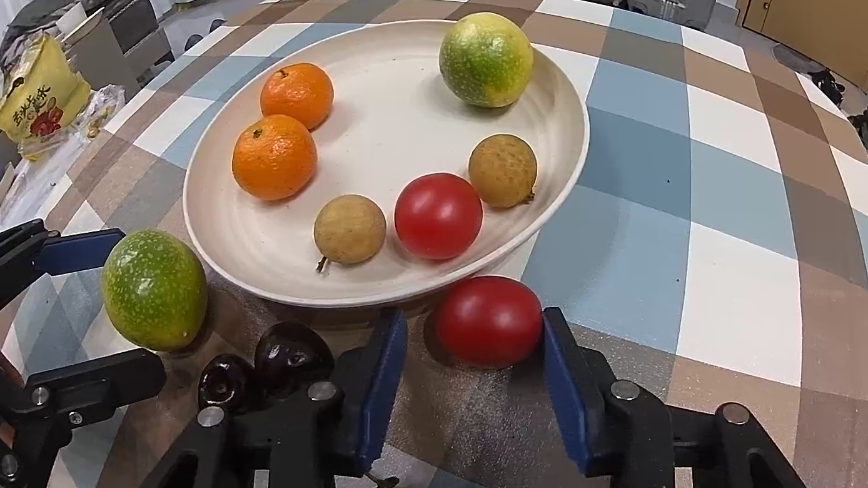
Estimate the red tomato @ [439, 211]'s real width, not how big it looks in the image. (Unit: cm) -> 3.4
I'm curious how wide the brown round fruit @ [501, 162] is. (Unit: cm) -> 3.0
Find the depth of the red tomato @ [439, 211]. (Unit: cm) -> 14.1
